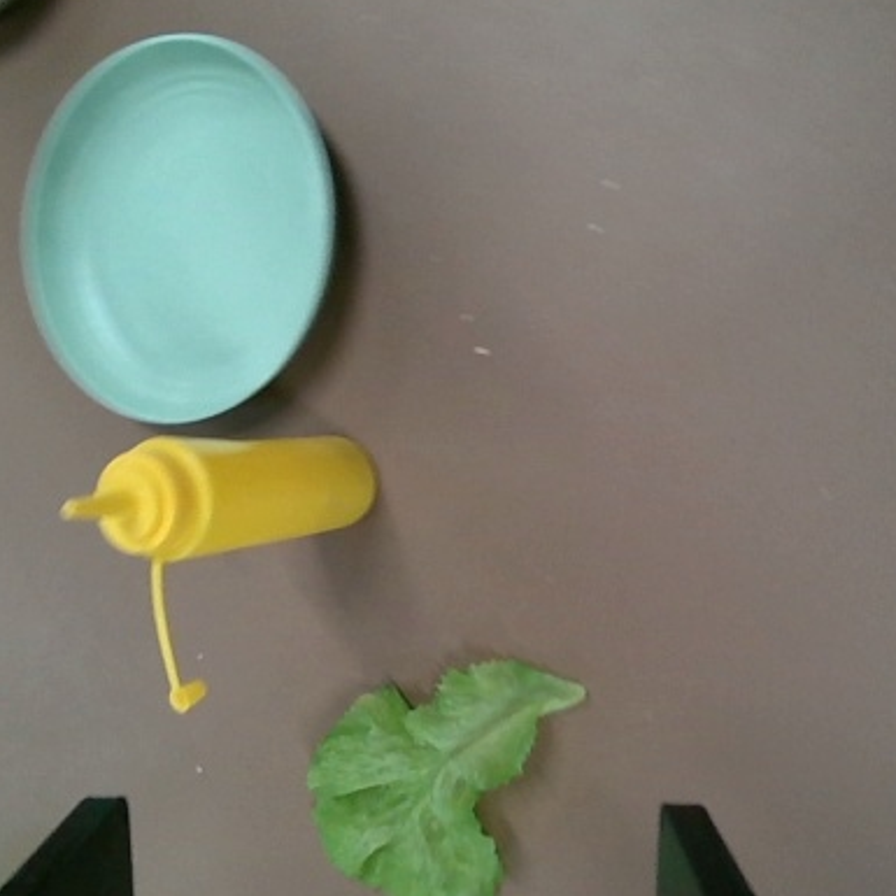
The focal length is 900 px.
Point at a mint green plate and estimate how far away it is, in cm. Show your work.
Pixel: (180, 212)
Endpoints: (178, 36), (178, 422)
Apparent span = 422 - 36 = 386 px
Physical span ≈ 19.8 cm
Distance from the camera = focal length · physical span / apparent span = 900 · 19.8 / 386 = 46.2 cm
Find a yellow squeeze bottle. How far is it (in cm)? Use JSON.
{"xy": [180, 496], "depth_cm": 32.9}
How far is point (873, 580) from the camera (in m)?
0.38
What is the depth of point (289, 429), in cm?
47.9
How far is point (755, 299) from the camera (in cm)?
38.4
